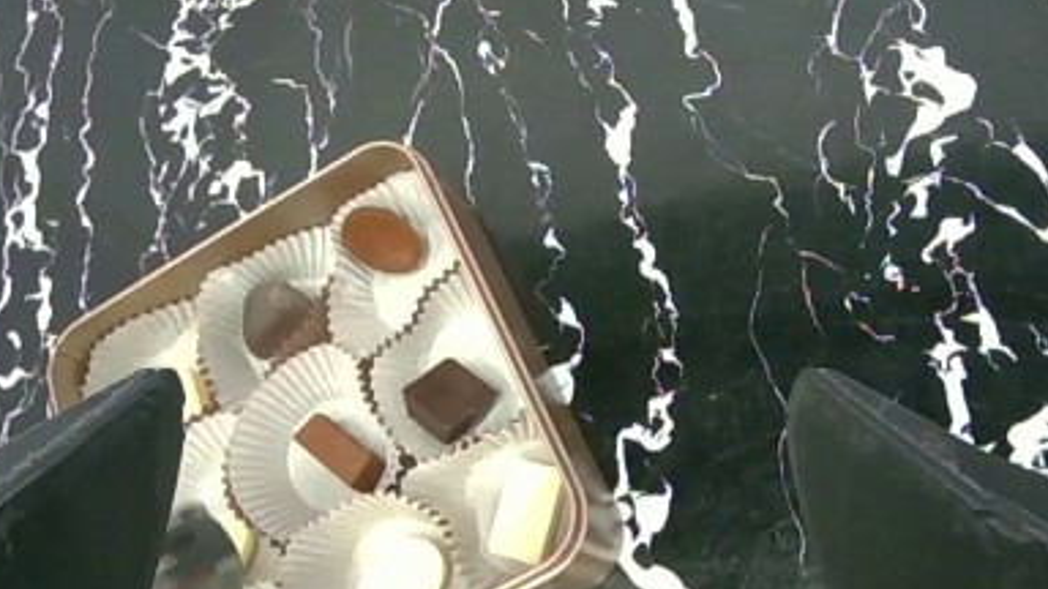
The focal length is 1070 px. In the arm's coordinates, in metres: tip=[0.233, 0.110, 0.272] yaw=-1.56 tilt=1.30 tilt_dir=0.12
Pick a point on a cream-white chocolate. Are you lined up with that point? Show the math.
Cream-white chocolate: pixel (528, 508)
Spot straight below the gripper: (767, 586)
Error right in the picture ≈ -0.081 m
Error up in the picture ≈ 0.031 m
Picture right, in the arm's axes = (cos(yaw), sin(yaw)) = (cos(-1.56), sin(-1.56)) = (0.011, -1.000)
Picture up, in the arm's axes = (-sin(yaw), cos(yaw)) = (1.000, 0.011)
Move = error right × picture right + error up × picture up = -0.081 × (0.011, -1.000) + 0.031 × (1.000, 0.011) = (0.030, 0.081) m
Target = tip + move = (0.233, 0.110) + (0.030, 0.081) = (0.263, 0.191) m
Distance to move = √(0.030² + 0.081²) = 0.086 m
Lined up (within 0.02 m)? 0.086 ≥ 0.02, so no
